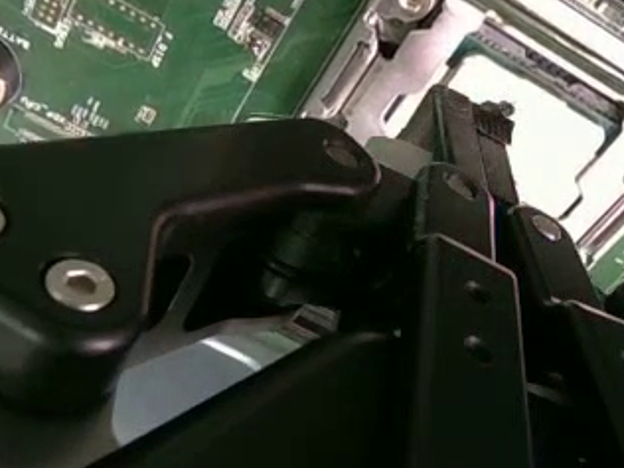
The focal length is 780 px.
Input: What is the distance between the camera and the point at x=496, y=273? Tell me briefly.
Output: Approximately 98 mm.
Input: I'd like to know the distance between the point at x=589, y=403 and the point at x=287, y=247. Tell me briefly.
Output: The distance is about 44 mm.
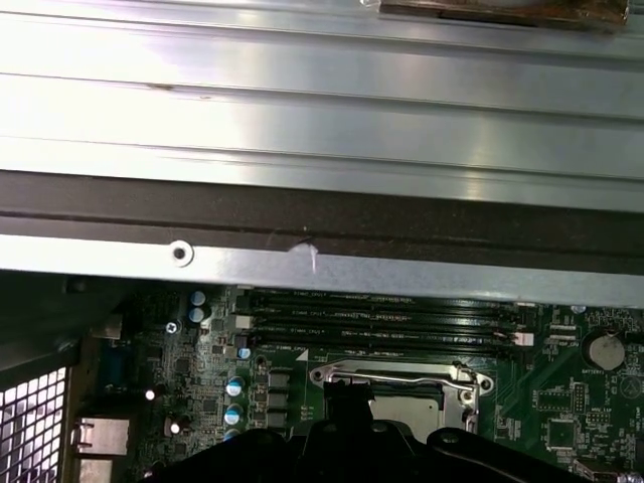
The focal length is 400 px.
Input: What is the distance between the camera and the point at x=36, y=244? Tell me briefly.
Output: Approximately 73 mm.
Input: I'd like to know the distance between the point at x=467, y=106 and the point at x=289, y=191. Tell me briefly.
Output: The distance is about 217 mm.
